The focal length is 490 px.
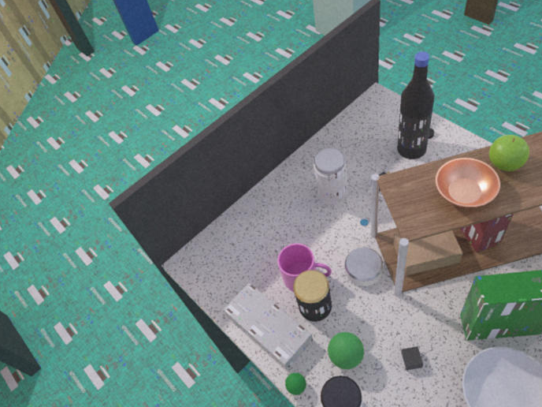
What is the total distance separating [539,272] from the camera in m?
0.870

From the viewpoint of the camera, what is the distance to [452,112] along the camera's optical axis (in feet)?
8.380

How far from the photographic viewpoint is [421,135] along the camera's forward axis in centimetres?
121.1

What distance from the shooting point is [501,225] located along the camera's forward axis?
1.029m

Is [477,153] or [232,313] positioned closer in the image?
[477,153]

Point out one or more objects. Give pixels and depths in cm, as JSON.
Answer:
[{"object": "bottle", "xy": [416, 111], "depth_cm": 114.5}, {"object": "mug", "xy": [297, 263], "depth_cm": 116.1}, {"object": "ball", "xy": [346, 350], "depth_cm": 96.0}, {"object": "bowl", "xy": [510, 392], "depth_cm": 93.2}]

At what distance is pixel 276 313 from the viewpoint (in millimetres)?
1062

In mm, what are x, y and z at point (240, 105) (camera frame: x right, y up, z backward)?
(-69, 221, -1118)

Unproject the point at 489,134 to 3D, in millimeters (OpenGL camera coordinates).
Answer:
(1079, 340, -2436)

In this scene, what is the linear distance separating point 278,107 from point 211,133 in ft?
0.673

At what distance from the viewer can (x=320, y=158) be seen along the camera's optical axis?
1158 millimetres

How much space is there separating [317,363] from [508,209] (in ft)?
1.582

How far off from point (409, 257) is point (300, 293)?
259mm

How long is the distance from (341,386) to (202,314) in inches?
27.61

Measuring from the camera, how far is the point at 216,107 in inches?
112.46

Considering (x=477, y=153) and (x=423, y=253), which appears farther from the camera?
(x=423, y=253)

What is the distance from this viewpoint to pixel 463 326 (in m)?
1.012
